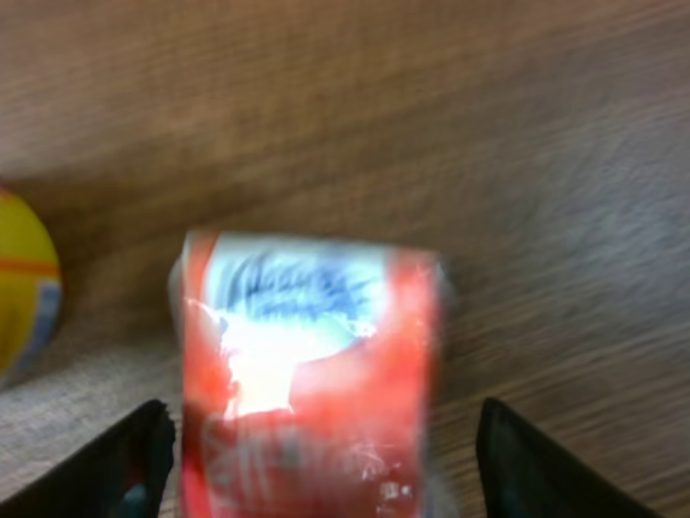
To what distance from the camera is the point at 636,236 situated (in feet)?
0.437

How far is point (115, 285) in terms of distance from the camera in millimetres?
119

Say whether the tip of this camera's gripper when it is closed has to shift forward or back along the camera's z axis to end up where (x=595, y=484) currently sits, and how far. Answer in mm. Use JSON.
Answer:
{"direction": "back", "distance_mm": 32}

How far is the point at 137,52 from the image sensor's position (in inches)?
4.86

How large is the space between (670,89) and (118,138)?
156 millimetres

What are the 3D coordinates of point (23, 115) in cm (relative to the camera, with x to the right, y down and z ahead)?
(-8.6, -3.8, 12.0)

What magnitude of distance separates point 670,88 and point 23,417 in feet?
0.652

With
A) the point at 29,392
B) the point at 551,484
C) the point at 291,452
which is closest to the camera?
the point at 551,484

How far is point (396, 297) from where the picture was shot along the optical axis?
9.3 cm

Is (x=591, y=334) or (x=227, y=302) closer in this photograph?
(x=227, y=302)

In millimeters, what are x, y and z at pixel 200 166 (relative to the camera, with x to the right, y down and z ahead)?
(-39, -25, 123)

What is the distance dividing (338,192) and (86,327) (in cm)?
7.5

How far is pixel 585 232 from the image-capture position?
132 mm

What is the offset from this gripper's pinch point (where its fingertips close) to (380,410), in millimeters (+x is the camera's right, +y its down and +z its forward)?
(12, -4, -4)

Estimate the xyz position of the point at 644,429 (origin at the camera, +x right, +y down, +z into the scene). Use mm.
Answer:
(82, 47, 130)

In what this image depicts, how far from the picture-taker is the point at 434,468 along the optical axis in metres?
0.123

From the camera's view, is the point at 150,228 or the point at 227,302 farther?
the point at 150,228

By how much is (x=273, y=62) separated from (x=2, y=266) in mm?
83

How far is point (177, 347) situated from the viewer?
0.119m

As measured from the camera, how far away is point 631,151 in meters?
0.135

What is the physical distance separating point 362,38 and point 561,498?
0.385ft

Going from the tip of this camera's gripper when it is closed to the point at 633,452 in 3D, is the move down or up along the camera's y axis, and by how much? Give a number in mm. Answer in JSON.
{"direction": "down", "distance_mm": 19}

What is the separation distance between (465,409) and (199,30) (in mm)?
125

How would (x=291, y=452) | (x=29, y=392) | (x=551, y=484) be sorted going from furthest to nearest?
(x=29, y=392) → (x=291, y=452) → (x=551, y=484)

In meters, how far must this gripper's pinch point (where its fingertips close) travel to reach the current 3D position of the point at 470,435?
0.050

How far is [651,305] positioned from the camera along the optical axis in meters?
0.132
